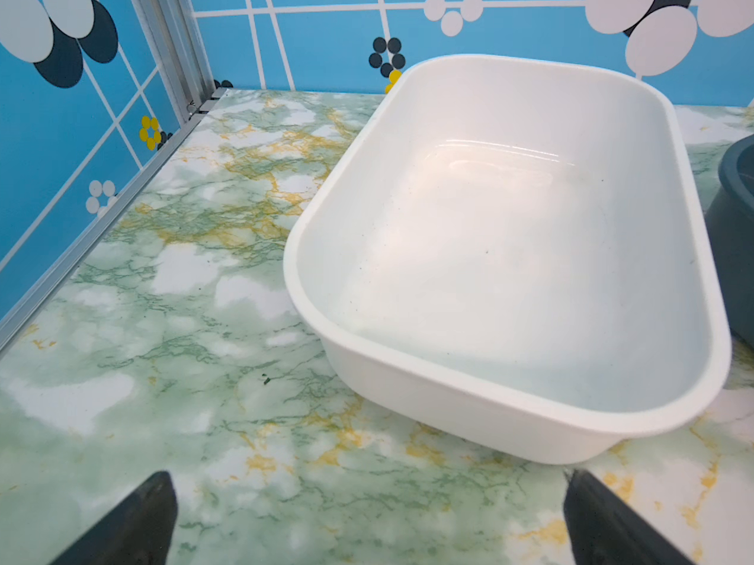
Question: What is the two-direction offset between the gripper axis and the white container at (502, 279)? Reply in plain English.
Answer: Move 81 millimetres to the right and 24 millimetres down.

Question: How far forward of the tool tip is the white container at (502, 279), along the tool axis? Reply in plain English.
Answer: That'd be 140 millimetres.

